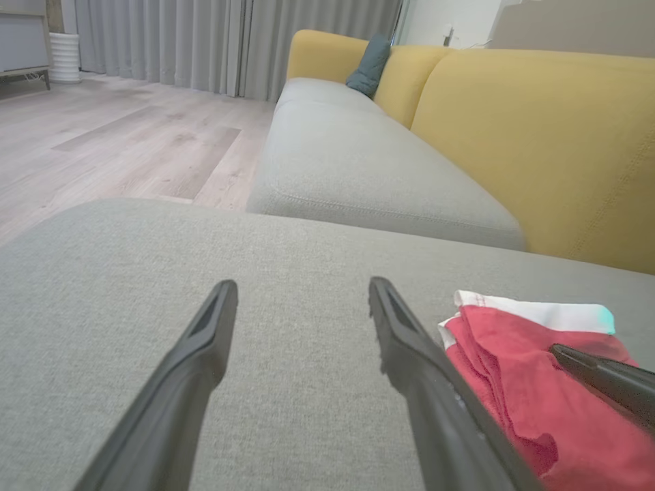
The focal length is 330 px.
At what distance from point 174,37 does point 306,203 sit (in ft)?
11.590

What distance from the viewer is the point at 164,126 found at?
6.671 feet

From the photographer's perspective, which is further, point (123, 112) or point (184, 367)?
point (123, 112)

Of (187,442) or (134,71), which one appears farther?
(134,71)

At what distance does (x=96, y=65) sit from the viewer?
3.211m

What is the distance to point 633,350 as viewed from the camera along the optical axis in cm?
31.5

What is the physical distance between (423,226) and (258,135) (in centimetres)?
187.3

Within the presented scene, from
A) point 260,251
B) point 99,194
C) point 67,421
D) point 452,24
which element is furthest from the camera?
point 452,24

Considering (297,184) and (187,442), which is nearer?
(187,442)

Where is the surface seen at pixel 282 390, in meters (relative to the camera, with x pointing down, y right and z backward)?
(0.094, -0.029, -0.210)

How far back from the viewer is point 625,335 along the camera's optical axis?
1.100 feet

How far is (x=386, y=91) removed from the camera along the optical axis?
203.7 cm

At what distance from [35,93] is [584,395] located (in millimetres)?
3147

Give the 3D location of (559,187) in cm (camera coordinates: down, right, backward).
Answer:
(-11.5, 46.2, -69.5)

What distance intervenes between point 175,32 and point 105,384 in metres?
3.899

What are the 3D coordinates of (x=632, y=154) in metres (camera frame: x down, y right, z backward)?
(-0.152, 0.508, -0.579)

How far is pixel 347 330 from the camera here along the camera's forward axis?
266mm

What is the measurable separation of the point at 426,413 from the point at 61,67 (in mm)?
3578

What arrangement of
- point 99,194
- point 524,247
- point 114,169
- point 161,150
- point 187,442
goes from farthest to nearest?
point 161,150 → point 114,169 → point 99,194 → point 524,247 → point 187,442

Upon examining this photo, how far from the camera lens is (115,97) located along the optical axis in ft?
8.041

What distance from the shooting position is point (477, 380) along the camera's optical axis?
0.702 ft

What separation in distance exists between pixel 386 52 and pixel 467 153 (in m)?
1.469

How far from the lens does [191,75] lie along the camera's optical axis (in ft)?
10.948
